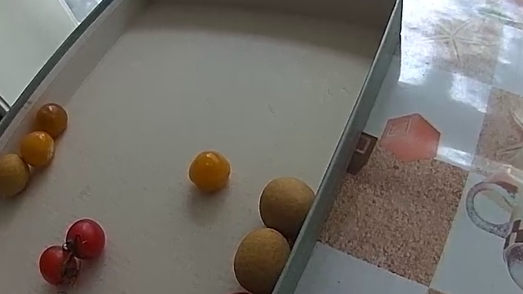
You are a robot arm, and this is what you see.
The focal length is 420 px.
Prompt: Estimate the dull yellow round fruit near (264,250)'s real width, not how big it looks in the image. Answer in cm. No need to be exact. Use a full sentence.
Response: Edge to edge, the dull yellow round fruit near (264,250) spans 2 cm.

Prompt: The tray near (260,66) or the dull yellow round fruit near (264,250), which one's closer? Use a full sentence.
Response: Of the dull yellow round fruit near (264,250) and the tray near (260,66), the lower depth value goes to the dull yellow round fruit.

